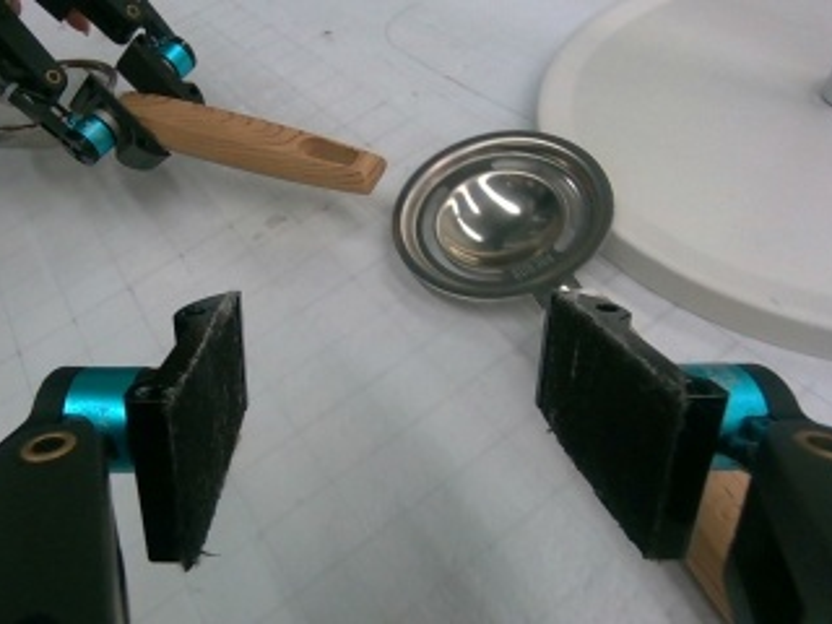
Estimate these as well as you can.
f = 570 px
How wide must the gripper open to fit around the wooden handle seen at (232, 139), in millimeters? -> 18
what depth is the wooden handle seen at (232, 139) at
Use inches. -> 8.3
